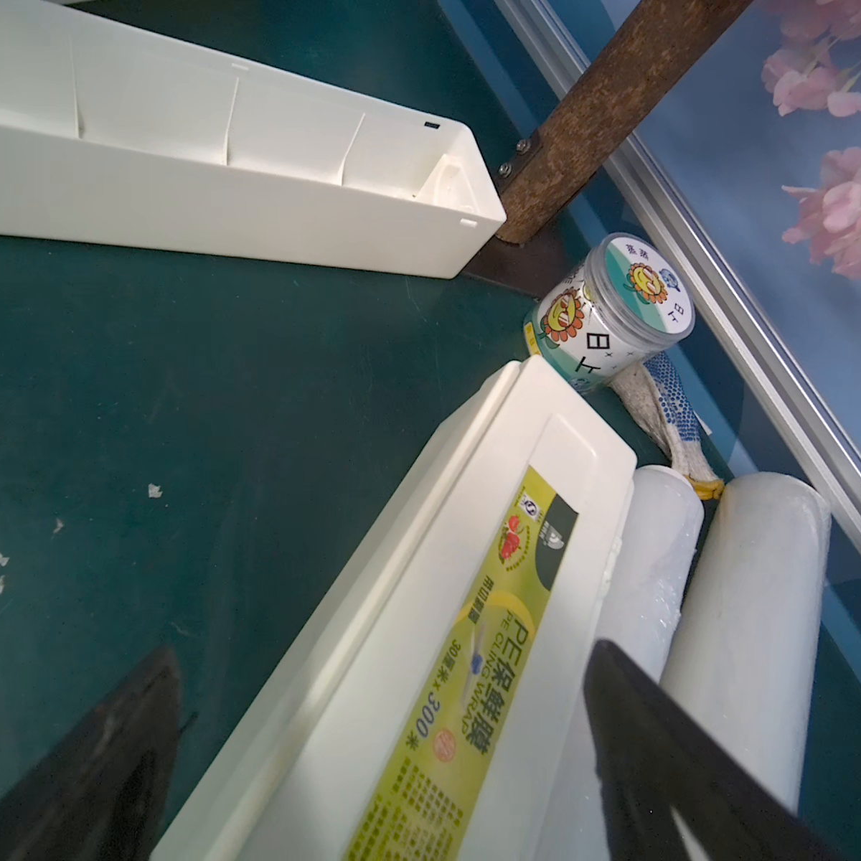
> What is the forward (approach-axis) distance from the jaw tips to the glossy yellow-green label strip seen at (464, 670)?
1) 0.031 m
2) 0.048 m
2)
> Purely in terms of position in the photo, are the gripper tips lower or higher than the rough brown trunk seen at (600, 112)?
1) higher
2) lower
2)
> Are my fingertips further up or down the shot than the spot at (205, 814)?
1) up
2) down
1)
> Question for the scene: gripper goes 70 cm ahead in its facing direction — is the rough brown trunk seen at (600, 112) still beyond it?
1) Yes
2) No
2)
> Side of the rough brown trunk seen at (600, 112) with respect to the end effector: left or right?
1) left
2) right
2)
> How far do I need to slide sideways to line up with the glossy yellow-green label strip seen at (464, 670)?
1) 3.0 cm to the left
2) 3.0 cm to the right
2)
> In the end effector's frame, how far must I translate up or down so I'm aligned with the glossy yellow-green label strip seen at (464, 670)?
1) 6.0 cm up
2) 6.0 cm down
2)
